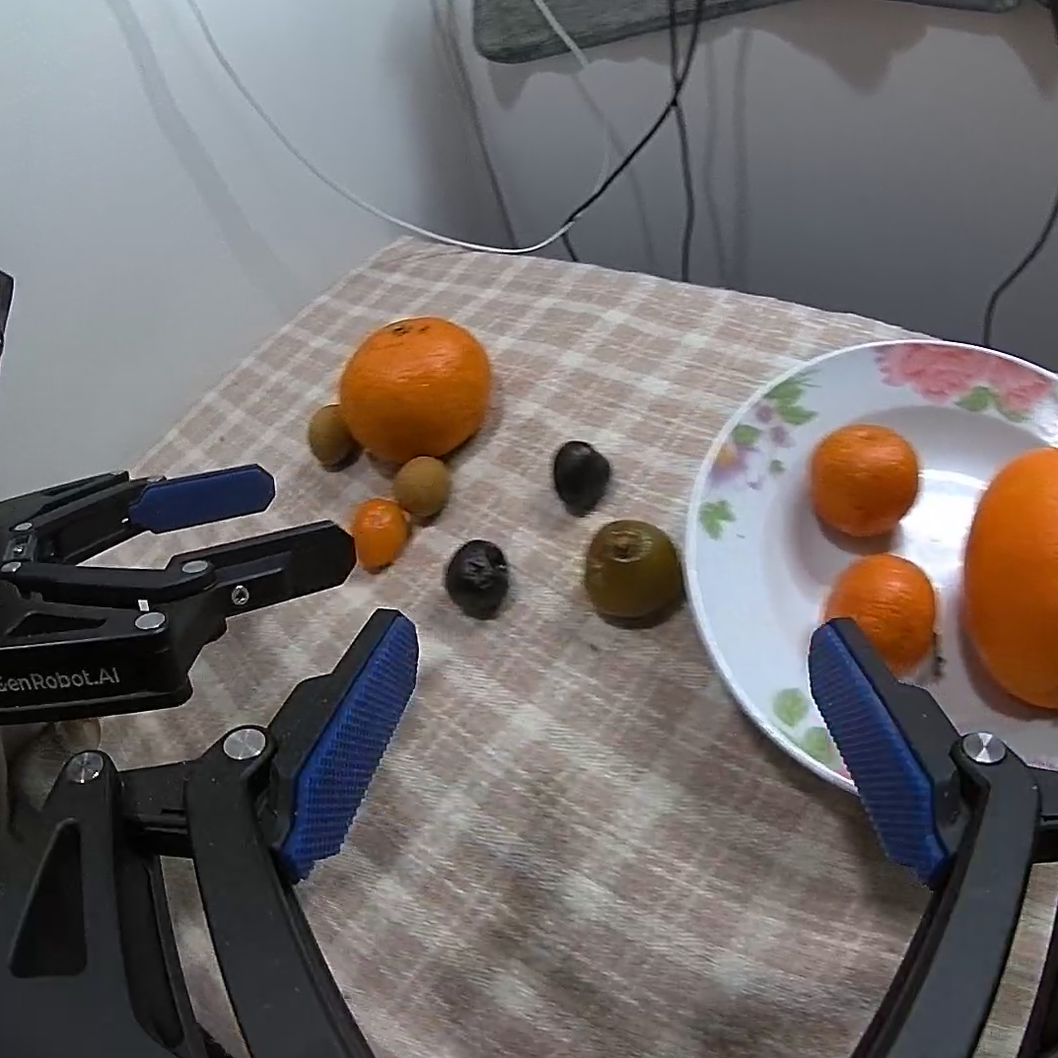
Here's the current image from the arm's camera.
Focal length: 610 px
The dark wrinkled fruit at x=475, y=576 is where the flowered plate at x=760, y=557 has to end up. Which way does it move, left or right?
Left.
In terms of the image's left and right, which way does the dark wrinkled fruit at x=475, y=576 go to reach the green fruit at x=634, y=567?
Right.
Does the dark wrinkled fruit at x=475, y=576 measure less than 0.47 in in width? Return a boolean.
False
